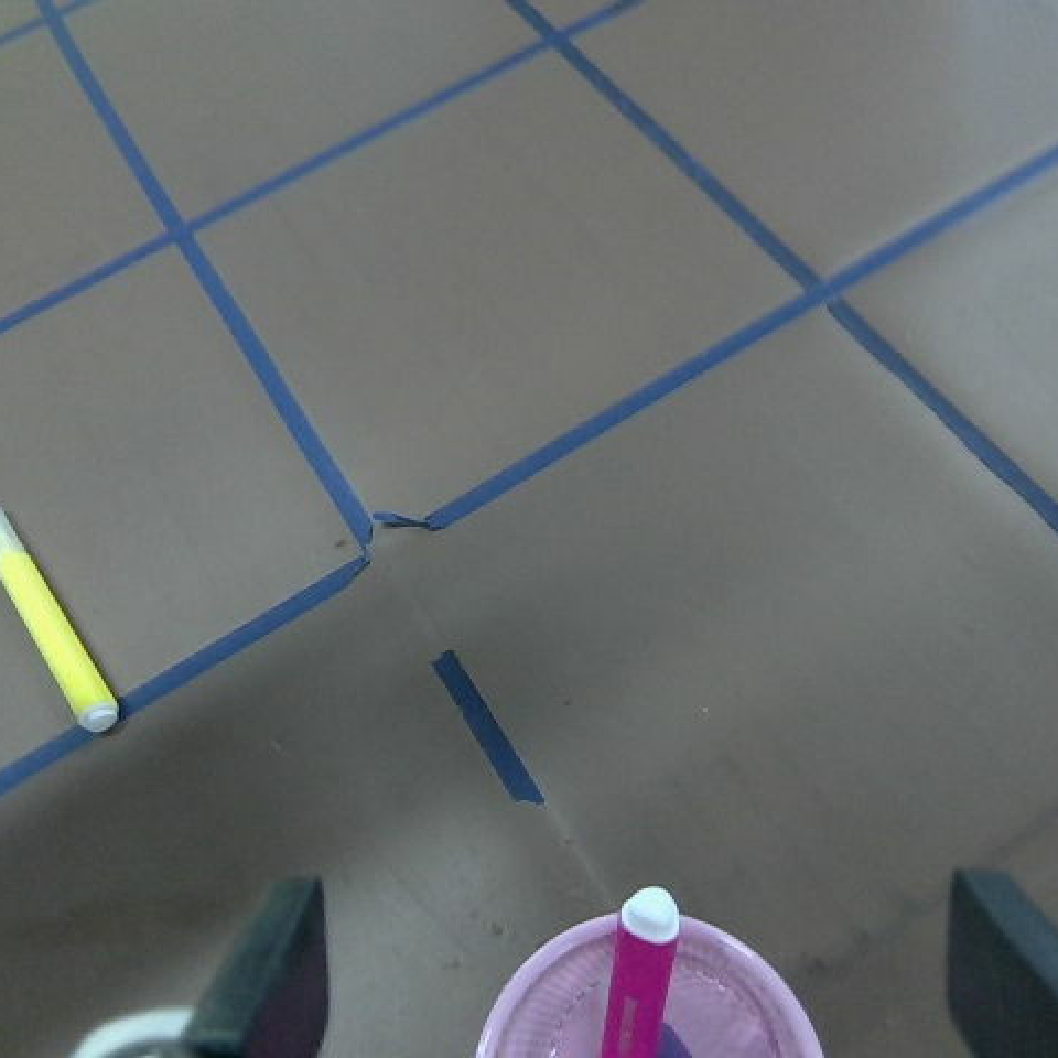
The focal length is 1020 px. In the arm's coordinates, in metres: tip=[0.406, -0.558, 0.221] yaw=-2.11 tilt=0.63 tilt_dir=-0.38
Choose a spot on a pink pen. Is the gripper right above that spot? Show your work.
Pink pen: pixel (646, 937)
Spot straight below the gripper: (662, 986)
Gap right in the image ≈ -0.003 m
Gap up in the image ≈ 0.010 m
Image right, in the arm's axes = (cos(yaw), sin(yaw)) = (cos(-2.11), sin(-2.11)) = (-0.513, -0.858)
Image up, in the arm's axes = (-sin(yaw), cos(yaw)) = (0.858, -0.513)
Move = gap right · image right + gap up · image up = -0.003 · (-0.513, -0.858) + 0.010 · (0.858, -0.513) = (0.010, -0.003) m
Goal = tip + move = (0.406, -0.558) + (0.010, -0.003) = (0.416, -0.561) m
Length of the move = √(0.010² + (-0.003)²) = 0.010 m
Lined up (within 0.02 m)? 0.010 < 0.02, so yes
